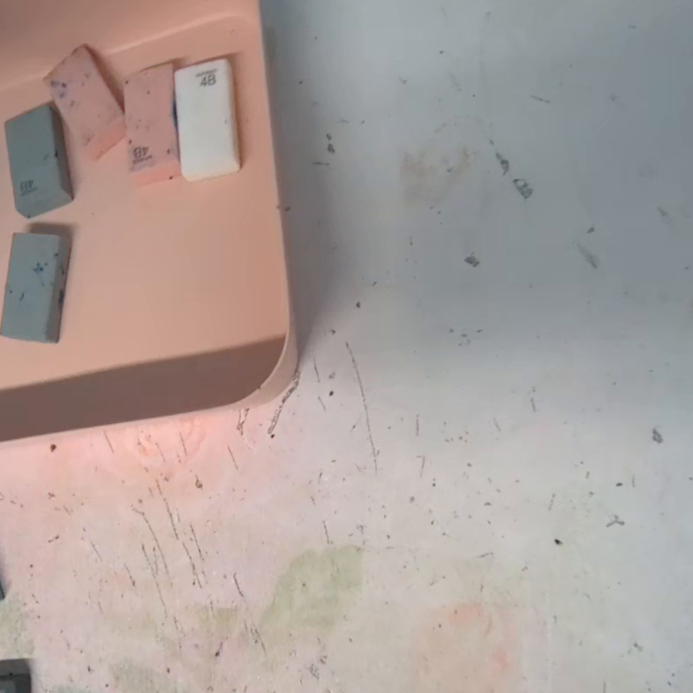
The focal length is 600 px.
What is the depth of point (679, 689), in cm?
20.8
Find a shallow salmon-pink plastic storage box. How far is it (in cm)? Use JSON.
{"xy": [178, 331], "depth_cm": 26.8}
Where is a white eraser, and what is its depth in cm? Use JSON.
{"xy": [207, 136], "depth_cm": 26.4}
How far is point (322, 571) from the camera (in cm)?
24.3
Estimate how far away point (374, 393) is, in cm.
24.5
